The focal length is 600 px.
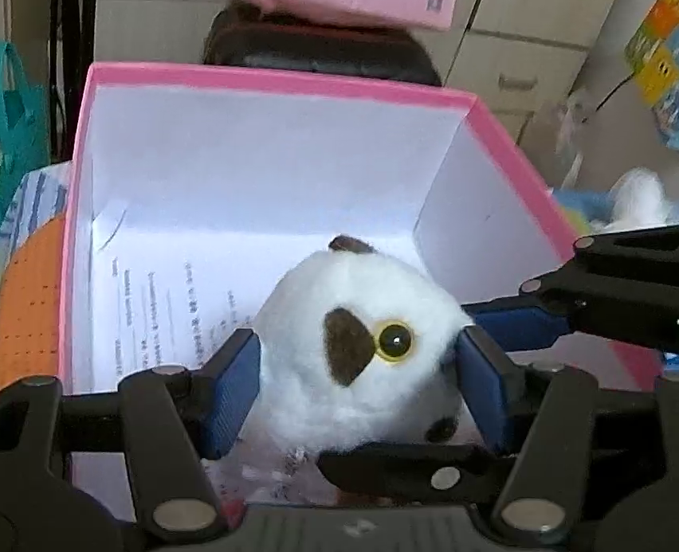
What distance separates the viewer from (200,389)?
0.378 feet

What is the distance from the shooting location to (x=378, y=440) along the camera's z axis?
151 millimetres

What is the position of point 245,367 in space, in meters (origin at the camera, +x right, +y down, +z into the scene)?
(-0.022, 0.022, 0.140)

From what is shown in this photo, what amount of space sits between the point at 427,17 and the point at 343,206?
1.989ft

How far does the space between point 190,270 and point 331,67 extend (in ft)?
1.888

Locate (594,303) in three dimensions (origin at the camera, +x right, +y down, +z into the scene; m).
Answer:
(0.076, 0.010, 0.168)

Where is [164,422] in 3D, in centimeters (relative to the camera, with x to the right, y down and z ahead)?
(-2.7, 2.4, 8.9)

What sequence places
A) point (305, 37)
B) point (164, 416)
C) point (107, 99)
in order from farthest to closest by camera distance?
point (305, 37), point (107, 99), point (164, 416)

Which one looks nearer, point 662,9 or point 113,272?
point 113,272

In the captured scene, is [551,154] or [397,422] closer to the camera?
[397,422]

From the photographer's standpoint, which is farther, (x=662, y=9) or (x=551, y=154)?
(x=551, y=154)

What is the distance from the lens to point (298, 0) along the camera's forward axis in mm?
767

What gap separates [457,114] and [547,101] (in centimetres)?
108.2

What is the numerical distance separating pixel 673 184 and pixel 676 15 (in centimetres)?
32.3

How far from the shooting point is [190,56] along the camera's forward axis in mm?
940

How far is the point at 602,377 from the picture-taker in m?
0.226

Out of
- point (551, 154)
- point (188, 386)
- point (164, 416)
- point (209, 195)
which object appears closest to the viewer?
point (164, 416)

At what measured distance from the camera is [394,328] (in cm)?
15.0

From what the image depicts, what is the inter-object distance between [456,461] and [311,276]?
0.204 ft

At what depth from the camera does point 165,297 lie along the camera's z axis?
11.65 inches

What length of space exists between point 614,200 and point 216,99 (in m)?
0.309

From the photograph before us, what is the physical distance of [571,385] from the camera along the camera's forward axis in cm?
10.2

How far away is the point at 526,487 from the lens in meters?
0.068
